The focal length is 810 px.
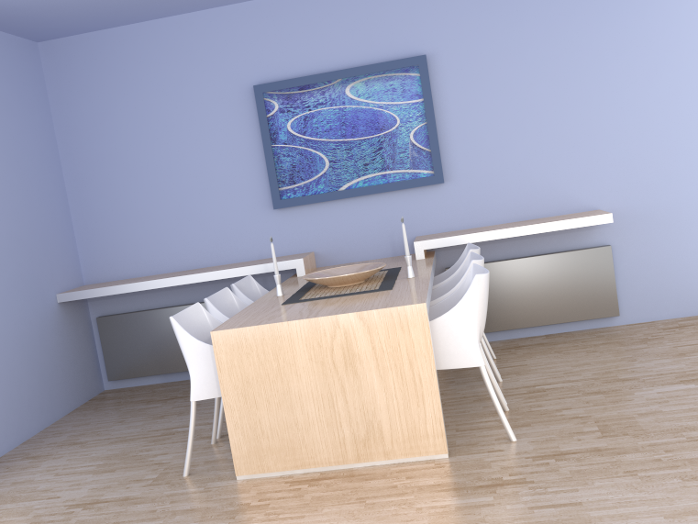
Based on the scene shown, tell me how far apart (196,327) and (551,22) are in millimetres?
3261

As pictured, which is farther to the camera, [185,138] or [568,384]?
[185,138]

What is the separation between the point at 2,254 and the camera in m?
5.21

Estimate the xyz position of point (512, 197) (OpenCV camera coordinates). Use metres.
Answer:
(1.16, -0.46, 5.81)

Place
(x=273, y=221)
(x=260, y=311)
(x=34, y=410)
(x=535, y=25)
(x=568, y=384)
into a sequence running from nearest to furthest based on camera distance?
(x=260, y=311) < (x=568, y=384) < (x=34, y=410) < (x=535, y=25) < (x=273, y=221)

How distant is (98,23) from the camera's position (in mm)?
5822

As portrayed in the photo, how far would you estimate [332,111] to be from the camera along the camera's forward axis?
19.1ft

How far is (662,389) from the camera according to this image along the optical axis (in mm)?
4191

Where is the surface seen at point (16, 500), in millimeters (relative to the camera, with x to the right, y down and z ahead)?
(-1652, 1187, 4014)

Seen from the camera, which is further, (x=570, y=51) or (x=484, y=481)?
(x=570, y=51)

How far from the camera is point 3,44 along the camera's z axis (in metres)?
5.61

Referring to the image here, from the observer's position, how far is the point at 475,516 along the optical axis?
3.02 metres

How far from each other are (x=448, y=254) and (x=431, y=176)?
58 centimetres

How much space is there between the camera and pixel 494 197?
5.82m

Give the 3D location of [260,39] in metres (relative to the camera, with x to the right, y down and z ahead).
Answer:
(-0.64, -1.60, 5.90)

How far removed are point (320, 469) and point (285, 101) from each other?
300 centimetres

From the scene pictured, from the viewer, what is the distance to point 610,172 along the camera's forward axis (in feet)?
18.7

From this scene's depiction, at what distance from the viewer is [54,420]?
5.54 m

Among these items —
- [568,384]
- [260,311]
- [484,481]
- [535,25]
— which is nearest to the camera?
[484,481]

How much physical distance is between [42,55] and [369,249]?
285 cm

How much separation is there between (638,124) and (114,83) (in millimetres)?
3795

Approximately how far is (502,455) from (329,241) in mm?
2731

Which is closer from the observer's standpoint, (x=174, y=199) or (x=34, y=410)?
(x=34, y=410)
